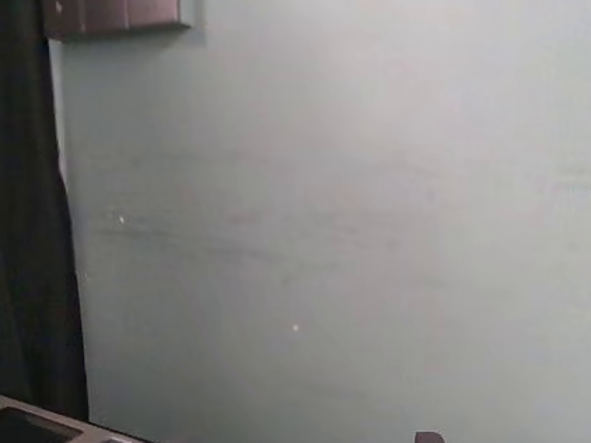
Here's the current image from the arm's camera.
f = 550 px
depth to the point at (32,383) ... 0.93 metres.
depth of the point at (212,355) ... 0.86 metres.
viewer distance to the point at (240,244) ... 0.82 metres.
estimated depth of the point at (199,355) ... 0.87 metres.
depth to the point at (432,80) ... 0.68 metres.
